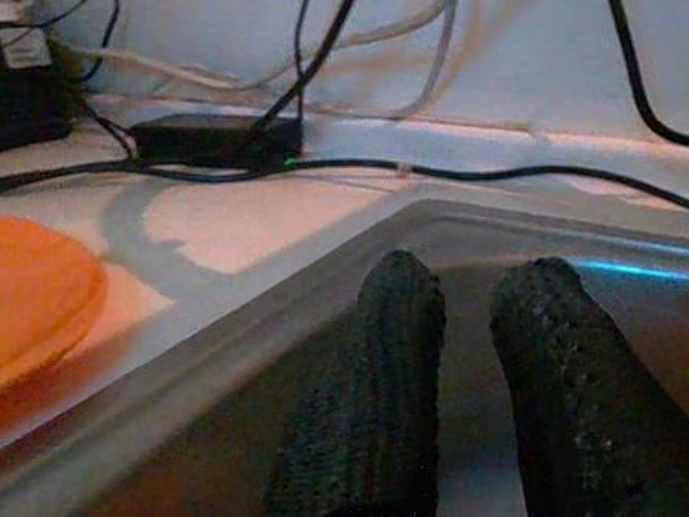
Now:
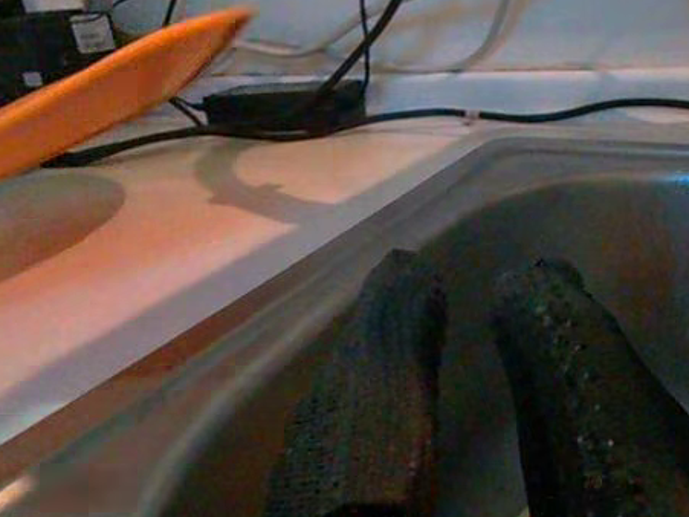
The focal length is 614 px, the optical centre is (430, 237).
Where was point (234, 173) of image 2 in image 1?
[141, 221]
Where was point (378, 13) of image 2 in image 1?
[311, 56]
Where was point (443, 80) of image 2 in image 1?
[381, 127]
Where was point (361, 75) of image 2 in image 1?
[296, 116]
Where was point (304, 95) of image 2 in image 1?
[236, 134]
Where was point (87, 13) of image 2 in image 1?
[19, 25]
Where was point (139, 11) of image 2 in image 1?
[78, 26]
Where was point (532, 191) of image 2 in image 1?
[443, 268]
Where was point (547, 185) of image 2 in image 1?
[460, 262]
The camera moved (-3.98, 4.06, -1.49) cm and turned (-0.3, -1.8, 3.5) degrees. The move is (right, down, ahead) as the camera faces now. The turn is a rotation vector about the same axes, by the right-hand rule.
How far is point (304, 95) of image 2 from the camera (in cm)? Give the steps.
In image 1: (236, 134)
Lens distortion: small
With the camera's turn undone = (236, 134) rotated by (0.3, 1.8, -3.5) degrees = (251, 143)
Parallax in x = 251 − 304 = -53 px
Pixels from centre = 251 − 430 = -179 px
Depth = (focal length × move right − pixels from centre × move ahead) ÷ parallax = (614 × (-3.98) − (-179) × (-1.49)) ÷ (-53) = (-2443.72 − 266.71) ÷ (-53) = -2710.43 ÷ (-53) = 51.1 cm
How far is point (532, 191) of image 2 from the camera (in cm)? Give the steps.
In image 1: (443, 268)
Lens distortion: small
With the camera's turn undone = (443, 268) rotated by (0.3, 1.8, -3.5) degrees = (464, 263)
Parallax in y = 263 − 191 = 72 px
Pixels from centre = 263 − 237 = 26 px
Depth = (focal length × move down − pixels from centre × move ahead) ÷ parallax = (614 × 4.06 − 26 × (-1.49)) ÷ 72 = (2492.84 − (-38.74)) ÷ 72 = 2531.58 ÷ 72 = 35.2 cm
